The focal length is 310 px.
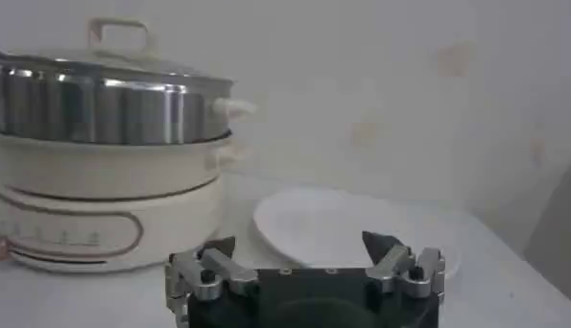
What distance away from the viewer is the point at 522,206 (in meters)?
0.68

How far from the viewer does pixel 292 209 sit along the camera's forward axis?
558 millimetres

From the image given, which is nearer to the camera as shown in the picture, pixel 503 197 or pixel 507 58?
pixel 507 58

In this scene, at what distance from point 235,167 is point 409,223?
0.42 m

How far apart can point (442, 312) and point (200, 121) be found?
1.146 ft

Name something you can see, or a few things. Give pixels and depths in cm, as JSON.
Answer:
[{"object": "lidded steamer", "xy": [102, 109], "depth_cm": 29.6}, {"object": "plate", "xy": [341, 224], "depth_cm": 54.3}]

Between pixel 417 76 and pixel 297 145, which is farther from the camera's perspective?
pixel 297 145

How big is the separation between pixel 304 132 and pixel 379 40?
0.831 feet

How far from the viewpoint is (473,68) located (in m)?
0.64

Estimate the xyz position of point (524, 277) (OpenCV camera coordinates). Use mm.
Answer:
(339, 161, 437)

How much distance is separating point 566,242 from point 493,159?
0.821 ft

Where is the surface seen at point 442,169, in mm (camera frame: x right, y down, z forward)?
(352, 12, 696)

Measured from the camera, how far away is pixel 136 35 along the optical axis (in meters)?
0.76

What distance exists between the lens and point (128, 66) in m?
0.31

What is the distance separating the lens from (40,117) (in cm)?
28.7

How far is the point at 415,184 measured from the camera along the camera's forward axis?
0.71 m

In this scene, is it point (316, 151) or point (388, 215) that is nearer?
point (388, 215)

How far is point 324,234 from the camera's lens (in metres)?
0.50
